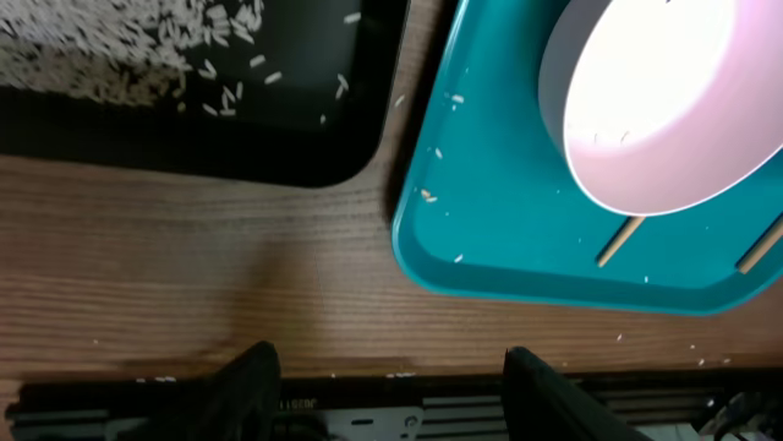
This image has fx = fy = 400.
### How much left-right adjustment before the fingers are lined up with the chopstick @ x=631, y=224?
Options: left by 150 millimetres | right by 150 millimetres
right by 150 millimetres

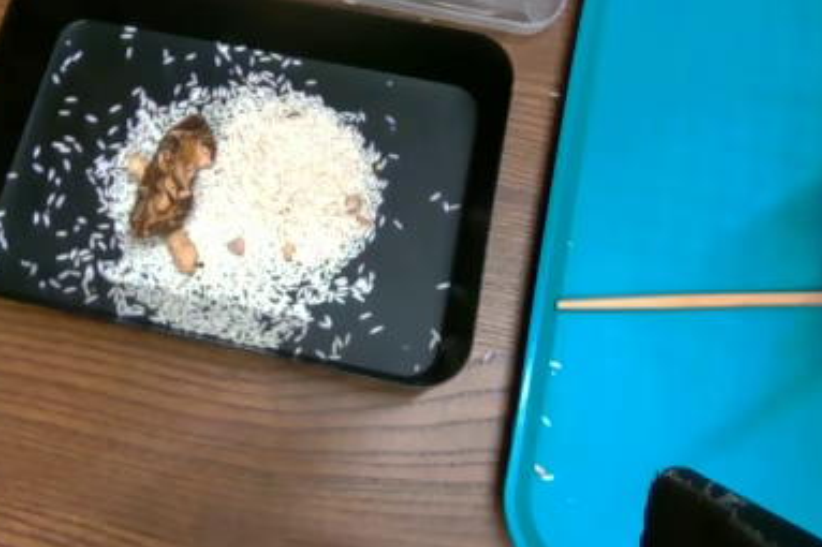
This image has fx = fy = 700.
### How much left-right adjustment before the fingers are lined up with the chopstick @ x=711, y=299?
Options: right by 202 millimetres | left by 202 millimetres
right by 202 millimetres

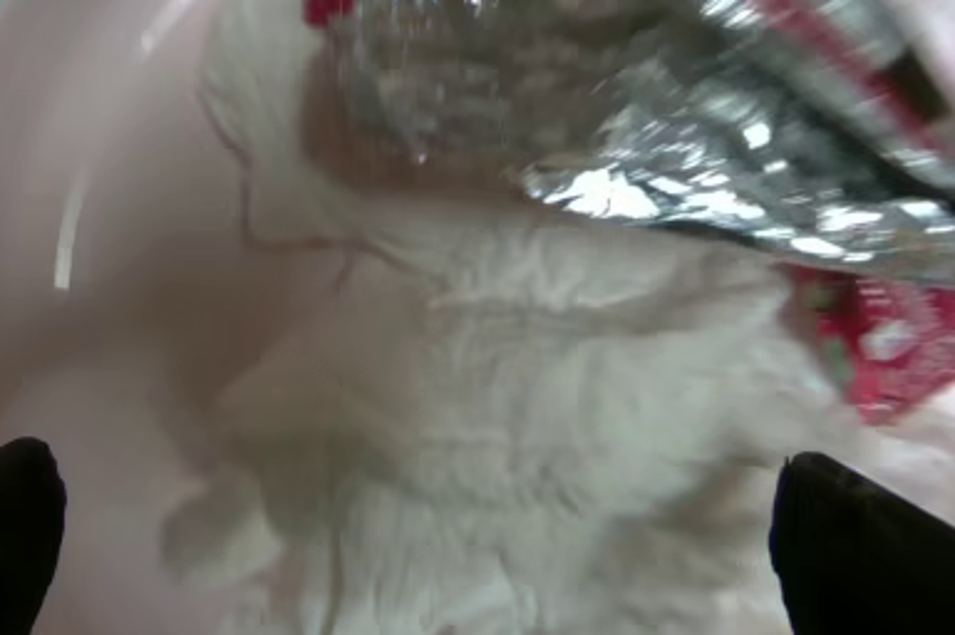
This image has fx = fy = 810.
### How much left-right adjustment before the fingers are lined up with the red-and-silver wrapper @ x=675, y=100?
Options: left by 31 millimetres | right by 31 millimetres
right by 31 millimetres

